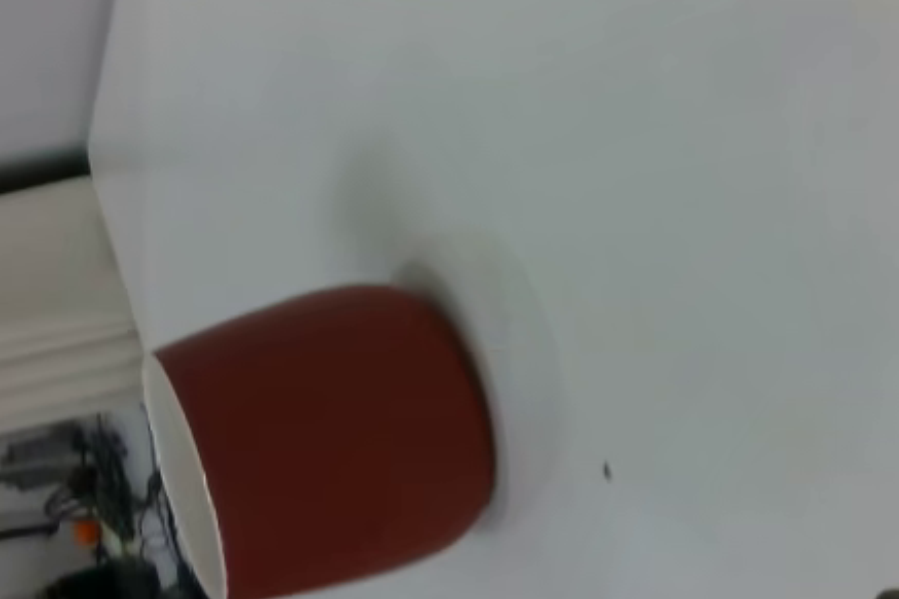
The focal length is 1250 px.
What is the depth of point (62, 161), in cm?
95.2
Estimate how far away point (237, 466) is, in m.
0.340
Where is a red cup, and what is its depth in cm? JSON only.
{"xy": [324, 423], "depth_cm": 35.1}
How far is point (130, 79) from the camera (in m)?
0.716
